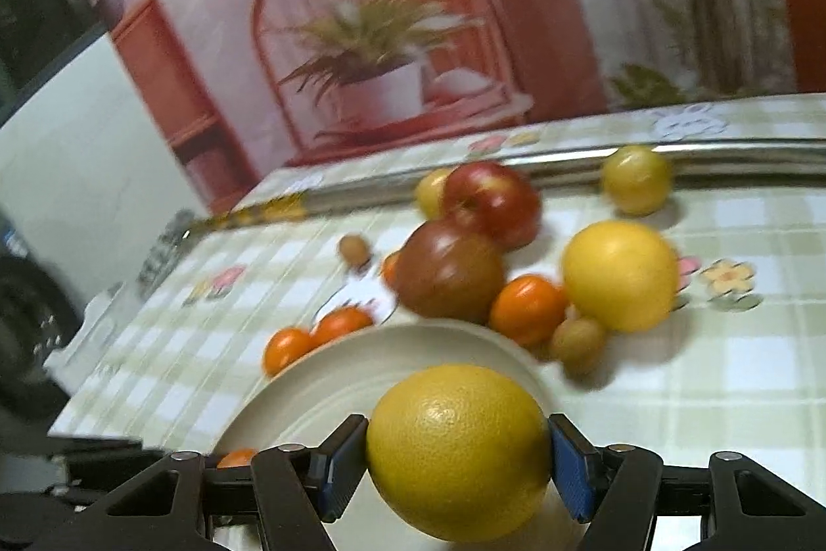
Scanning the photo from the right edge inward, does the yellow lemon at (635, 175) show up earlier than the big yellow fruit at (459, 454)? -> yes
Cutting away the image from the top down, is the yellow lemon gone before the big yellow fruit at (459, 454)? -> yes
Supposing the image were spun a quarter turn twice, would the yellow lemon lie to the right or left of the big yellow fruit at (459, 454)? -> left
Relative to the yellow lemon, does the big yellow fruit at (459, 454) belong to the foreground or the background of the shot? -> the foreground
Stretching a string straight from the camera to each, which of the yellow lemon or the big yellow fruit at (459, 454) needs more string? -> the yellow lemon
